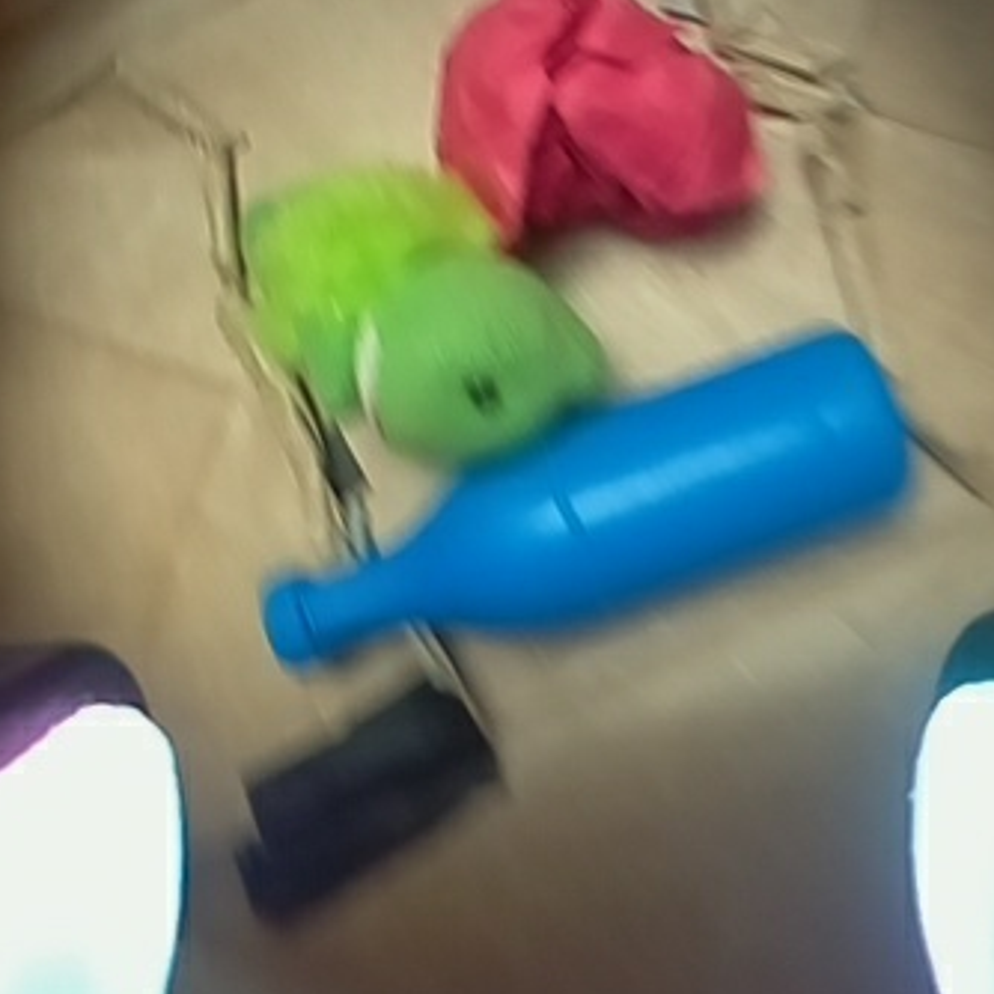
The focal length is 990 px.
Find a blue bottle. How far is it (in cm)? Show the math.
Location: (608, 495)
Opposite edges: (265, 629), (903, 409)
Size in the image = sqrt((903 - 265)**2 + (629 - 409)**2) = 675 px
Physical size ~ 11.0 cm
Distance from the camera = focal length * physical size / size in the image = 990 * 11.0 / 675 = 16.1 cm
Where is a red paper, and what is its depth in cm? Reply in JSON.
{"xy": [593, 111], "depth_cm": 15.1}
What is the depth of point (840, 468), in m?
0.152
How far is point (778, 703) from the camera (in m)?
0.166
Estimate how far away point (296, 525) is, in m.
0.180
